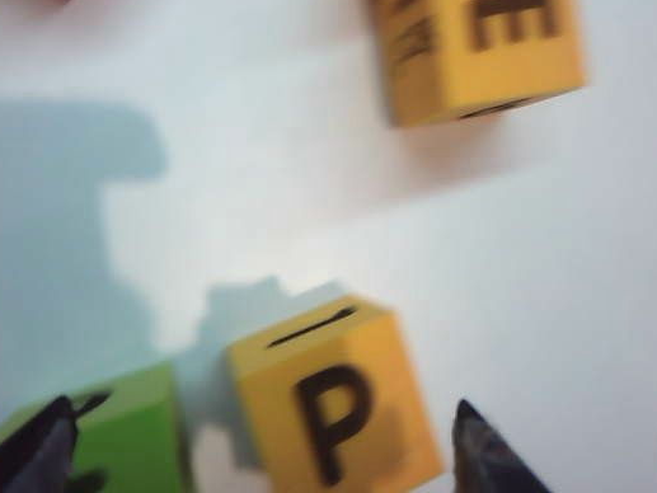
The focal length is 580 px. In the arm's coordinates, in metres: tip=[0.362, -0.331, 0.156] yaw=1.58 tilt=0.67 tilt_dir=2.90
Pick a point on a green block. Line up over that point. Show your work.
Green block: at (130, 435)
Going straight down, the gripper lands at: (228, 341)
Gap right in the image ≈ -0.026 m
Gap up in the image ≈ -0.020 m
Image right, in the arm's axes = (cos(yaw), sin(yaw)) = (cos(1.58), sin(1.58)) = (-0.009, 1.000)
Image up, in the arm's axes = (-sin(yaw), cos(yaw)) = (-1.000, -0.009)
Move = gap right × image right + gap up × image up = -0.026 × (-0.009, 1.000) + (-0.020) × (-1.000, -0.009) = (0.020, -0.026) m
Target = tip + move = (0.362, -0.331) + (0.020, -0.026) = (0.382, -0.357) m
Distance to move = √(0.020² + (-0.026)²) = 0.033 m
Lined up already (within 0.02 m)? 0.033 ≥ 0.02, so no
